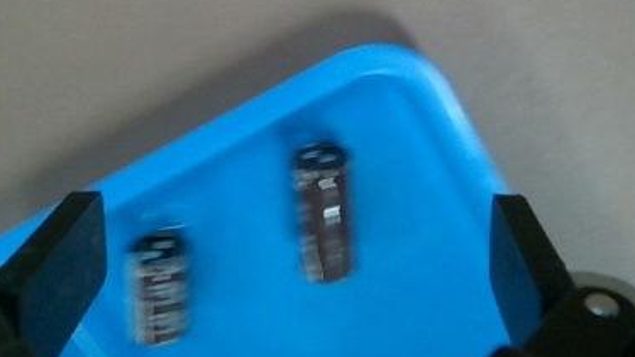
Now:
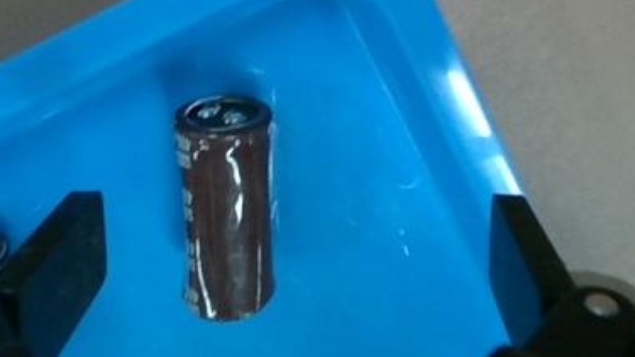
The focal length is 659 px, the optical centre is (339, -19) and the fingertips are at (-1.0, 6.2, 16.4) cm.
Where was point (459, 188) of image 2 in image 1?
[474, 199]
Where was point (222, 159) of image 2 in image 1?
[322, 185]
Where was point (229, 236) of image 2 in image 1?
[328, 230]
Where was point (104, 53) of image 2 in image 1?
[250, 127]
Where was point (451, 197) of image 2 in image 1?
[470, 204]
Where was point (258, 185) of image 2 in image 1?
[344, 199]
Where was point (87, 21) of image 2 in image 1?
[239, 109]
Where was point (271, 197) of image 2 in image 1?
[353, 205]
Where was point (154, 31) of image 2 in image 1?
[280, 112]
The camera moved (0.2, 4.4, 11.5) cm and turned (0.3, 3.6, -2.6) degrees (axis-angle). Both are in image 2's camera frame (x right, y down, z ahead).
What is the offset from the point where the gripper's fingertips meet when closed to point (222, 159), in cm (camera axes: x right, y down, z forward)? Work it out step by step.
In image 1: (322, 185)
Lens distortion: small
Without the rotation = (322, 185) rotated by (-0.3, -3.6, 2.6) degrees = (271, 188)
Disparity in x = 271 - 222 = 49 px
Pixels from centre = 271 - 339 = -68 px
Depth = (focal length * move right - pixels from centre * move ahead) / disparity = (659 * 0.2 - (-68) * 11.5) / 49 = (131.8 - (-782)) / 49 = 913.8 / 49 = 18.6 cm
Right of the camera = (x - centre x) * depth / focal length = (222 - 339) * 18.6 / 659 = -3.3 cm
Down from the camera = (y - centre y) * depth / focal length = (159 - (-19)) * 18.6 / 659 = 5.0 cm
Offset = (right, down, depth) - fingertips = (-3.3, 5.0, 18.6) - (-1.0, 6.2, 16.4) = (-2.3, -1.2, 2.2) cm
Would closing now pinch that exact spot? no
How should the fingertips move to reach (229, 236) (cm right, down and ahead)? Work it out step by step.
In image 1: (328, 230)
Lens distortion: small
Without the rotation = (328, 230) rotated by (-0.3, -3.6, 2.6) degrees = (275, 233)
Disparity in x = 275 - 229 = 46 px
Pixels from centre = 275 - 339 = -64 px
Depth = (focal length * move right - pixels from centre * move ahead) / disparity = (659 * 0.2 - (-64) * 11.5) / 46 = (131.8 - (-736)) / 46 = 867.8 / 46 = 18.9 cm
Right of the camera = (x - centre x) * depth / focal length = (229 - 339) * 18.9 / 659 = -3.2 cm
Down from the camera = (y - centre y) * depth / focal length = (236 - (-19)) * 18.9 / 659 = 7.3 cm
Offset = (right, down, depth) - fingertips = (-3.2, 7.3, 18.9) - (-1.0, 6.2, 16.4) = (-2.2, 1.1, 2.5) cm
Would closing now pinch that exact spot? no
